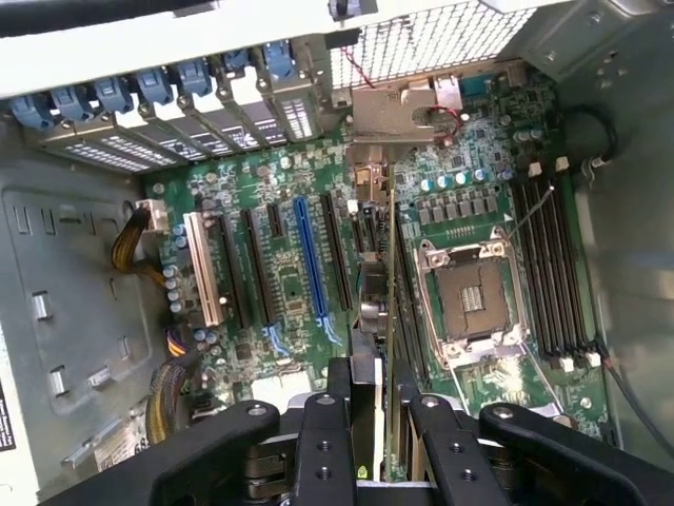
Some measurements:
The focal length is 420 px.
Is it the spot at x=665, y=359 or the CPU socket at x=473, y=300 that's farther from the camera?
Looks like the CPU socket at x=473, y=300.

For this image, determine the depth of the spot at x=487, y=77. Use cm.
30.3 cm or so.

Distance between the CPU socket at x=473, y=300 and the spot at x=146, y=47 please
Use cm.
Close to 26.5 cm.

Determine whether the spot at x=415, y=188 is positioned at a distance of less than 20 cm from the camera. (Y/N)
N

